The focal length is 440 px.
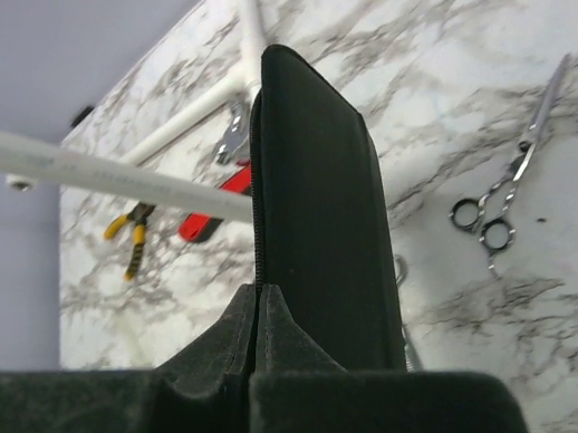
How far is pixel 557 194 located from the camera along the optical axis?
0.32 metres

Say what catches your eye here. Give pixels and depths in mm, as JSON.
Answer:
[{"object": "black zip pouch", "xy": [323, 210], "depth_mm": 213}]

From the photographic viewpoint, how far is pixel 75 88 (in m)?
0.81

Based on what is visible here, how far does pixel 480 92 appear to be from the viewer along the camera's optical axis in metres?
0.36

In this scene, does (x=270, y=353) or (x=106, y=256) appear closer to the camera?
(x=270, y=353)

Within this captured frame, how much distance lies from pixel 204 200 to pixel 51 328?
25.92 inches

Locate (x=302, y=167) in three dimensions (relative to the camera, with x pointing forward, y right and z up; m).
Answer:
(0.207, 0.006, 0.023)

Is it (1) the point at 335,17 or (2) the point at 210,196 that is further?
(1) the point at 335,17

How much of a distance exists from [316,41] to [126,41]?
15.30 inches

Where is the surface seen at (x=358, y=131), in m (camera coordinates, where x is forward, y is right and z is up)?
(0.283, 0.044, 0.054)

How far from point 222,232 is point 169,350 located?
0.18 meters

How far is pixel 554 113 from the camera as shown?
32.5 cm

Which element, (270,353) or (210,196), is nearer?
(270,353)

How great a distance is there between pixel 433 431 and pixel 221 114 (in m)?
0.58

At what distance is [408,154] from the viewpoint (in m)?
0.40

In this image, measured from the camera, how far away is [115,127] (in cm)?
77.4

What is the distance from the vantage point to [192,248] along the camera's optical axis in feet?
1.90

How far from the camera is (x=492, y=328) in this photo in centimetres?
32.7
